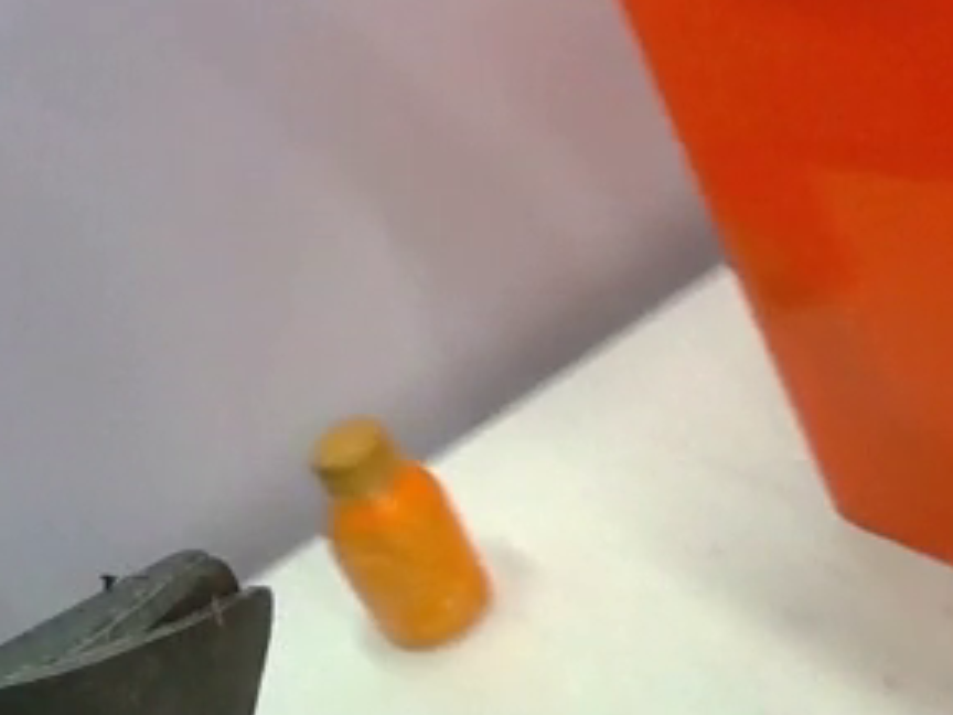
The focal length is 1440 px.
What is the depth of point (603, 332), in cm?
98.0
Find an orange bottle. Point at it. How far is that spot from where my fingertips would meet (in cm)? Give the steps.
Where the fingertips would meet: at (645, 582), depth ≈ 14.9 cm
Orange bottle: at (408, 557), depth ≈ 71.6 cm
Forward = object depth - fingertip depth = 71.6 - 14.9 = 56.7 cm
Right of the fingertips ≈ -12.9 cm
Down from the fingertips ≈ 5.8 cm
Straight-line distance = √(forward² + right² + down²) = √(56.7² + (-12.9)² + 5.8²) = 58.4 cm
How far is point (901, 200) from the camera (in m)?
0.529
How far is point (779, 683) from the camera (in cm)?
65.0
